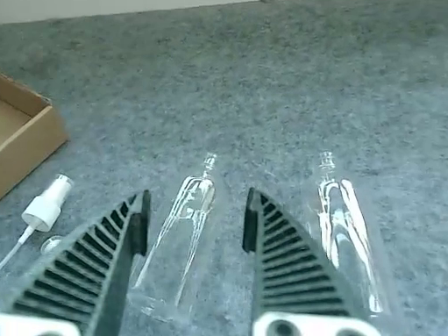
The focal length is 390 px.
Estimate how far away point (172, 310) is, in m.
0.24
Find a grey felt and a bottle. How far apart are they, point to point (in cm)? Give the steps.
Grey felt: pixel (265, 85), depth ~ 35.8 cm
Bottle: pixel (167, 276), depth ~ 25.5 cm
Offset in the image plane ~ 15.8 cm
Depth offset = 35.8 - 25.5 = 10.3 cm
Straight-line distance = sqrt(offset in the image plane**2 + depth offset**2) = sqrt(15.8**2 + 10.3**2) = 18.9 cm
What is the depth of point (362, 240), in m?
0.25
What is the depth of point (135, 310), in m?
0.24
